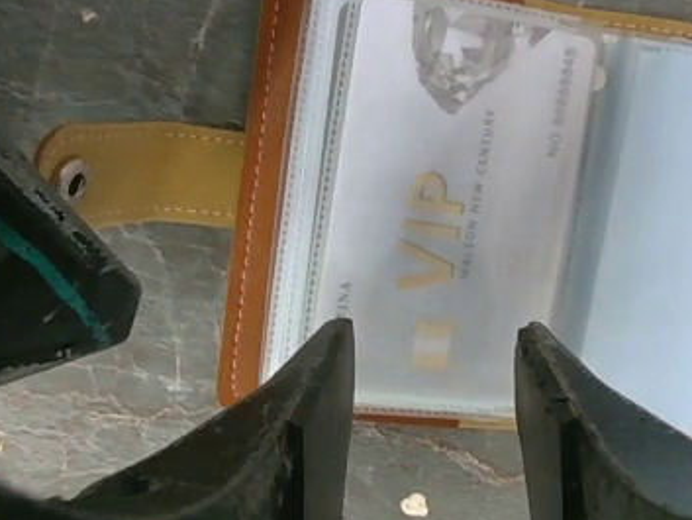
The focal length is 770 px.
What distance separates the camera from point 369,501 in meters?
0.192

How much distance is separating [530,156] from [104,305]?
0.098 m

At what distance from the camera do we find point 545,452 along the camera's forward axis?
10.6 cm

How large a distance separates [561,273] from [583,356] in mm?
21

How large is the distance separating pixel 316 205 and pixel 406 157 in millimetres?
22

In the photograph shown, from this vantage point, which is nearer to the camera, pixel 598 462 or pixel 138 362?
pixel 598 462

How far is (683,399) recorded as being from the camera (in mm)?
177

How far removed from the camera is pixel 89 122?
0.565 ft

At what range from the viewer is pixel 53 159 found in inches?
6.75

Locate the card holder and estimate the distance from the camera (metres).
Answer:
[253, 189], 0.173 metres

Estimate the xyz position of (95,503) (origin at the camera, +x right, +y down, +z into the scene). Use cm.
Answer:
(-2.2, 2.2, 7.2)

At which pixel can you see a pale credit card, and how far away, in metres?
[447,210], 0.171 metres

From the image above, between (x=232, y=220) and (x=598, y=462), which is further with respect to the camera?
(x=232, y=220)

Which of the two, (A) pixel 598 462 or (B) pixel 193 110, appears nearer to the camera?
(A) pixel 598 462

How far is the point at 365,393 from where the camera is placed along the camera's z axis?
17.7cm

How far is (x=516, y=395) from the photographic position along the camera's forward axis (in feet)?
0.473

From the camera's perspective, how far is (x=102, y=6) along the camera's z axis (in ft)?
0.555

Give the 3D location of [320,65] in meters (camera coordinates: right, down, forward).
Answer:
(-0.005, -0.042, 0.167)
